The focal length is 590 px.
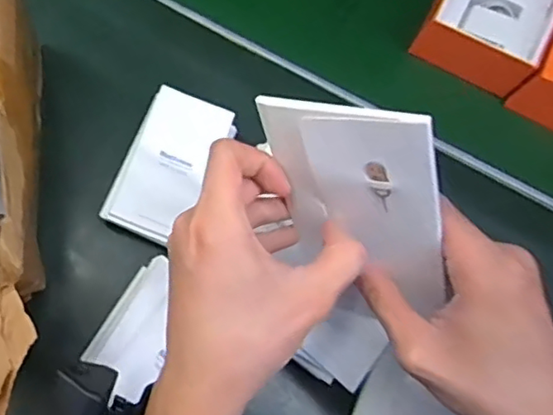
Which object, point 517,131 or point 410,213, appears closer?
point 410,213

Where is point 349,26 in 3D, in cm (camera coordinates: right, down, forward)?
(6.8, -17.9, 59.1)

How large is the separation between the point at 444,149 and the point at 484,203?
0.058 meters

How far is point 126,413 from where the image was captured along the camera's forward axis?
12.51 inches

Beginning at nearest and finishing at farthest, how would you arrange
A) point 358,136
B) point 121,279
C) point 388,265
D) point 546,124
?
point 358,136, point 388,265, point 121,279, point 546,124

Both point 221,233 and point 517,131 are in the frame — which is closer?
point 221,233

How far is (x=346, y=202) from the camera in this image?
1.061 ft

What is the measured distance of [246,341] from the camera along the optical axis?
0.295 metres

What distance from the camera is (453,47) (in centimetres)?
56.9

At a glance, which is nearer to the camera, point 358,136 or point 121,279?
point 358,136

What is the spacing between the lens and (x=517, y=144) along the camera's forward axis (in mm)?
619

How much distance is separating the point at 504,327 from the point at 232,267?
13.0 centimetres

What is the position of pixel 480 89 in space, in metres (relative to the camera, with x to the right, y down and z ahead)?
(0.182, -0.112, 0.595)

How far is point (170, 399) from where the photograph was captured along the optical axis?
0.303 m

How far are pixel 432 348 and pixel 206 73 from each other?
328 mm

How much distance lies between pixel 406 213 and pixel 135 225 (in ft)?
0.729

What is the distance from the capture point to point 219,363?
0.970 ft

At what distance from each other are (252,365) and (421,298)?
0.366 feet

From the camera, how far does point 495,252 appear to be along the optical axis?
321 millimetres

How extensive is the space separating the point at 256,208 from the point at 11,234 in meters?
0.141

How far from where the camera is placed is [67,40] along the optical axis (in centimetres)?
53.5

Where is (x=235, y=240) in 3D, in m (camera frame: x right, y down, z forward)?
(-0.021, 0.016, 0.296)

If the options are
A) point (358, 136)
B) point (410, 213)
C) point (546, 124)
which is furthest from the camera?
point (546, 124)
